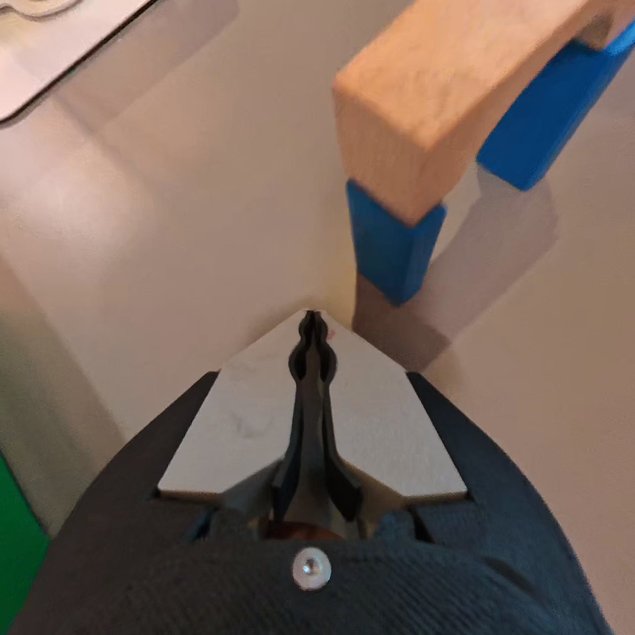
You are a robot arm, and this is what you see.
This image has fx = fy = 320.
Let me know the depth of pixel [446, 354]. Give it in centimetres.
~14.1cm
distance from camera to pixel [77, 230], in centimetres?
~19.9cm
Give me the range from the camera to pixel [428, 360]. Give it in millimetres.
~142mm
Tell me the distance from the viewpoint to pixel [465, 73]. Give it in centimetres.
~7.1cm
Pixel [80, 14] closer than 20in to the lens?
yep
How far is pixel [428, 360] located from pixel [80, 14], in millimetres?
~336mm
